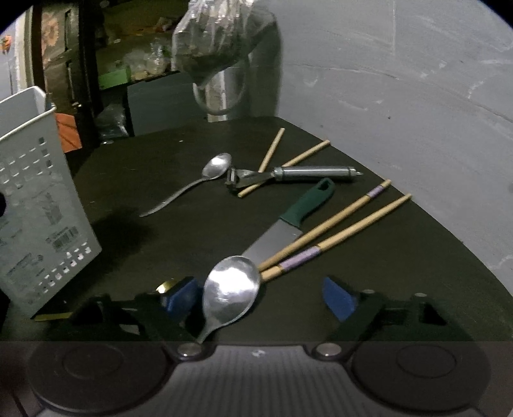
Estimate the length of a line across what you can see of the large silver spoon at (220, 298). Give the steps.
Physical span ≈ 3.2 cm
Edge pixels: (203, 290), (247, 312)
Span in pixels = √((247 − 203)² + (312 − 290)²) = 49 px
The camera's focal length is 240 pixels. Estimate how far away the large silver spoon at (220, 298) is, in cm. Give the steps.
Depth = focal length × physical span ÷ span in pixels = 240 × 3.2 ÷ 49 = 15.7 cm
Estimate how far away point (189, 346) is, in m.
0.055
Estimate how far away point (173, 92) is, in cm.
95.9
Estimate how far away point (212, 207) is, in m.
0.248
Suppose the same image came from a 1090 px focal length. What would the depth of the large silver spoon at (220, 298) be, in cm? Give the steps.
Depth = focal length × physical span ÷ span in pixels = 1090 × 3.2 ÷ 49 = 71.2 cm
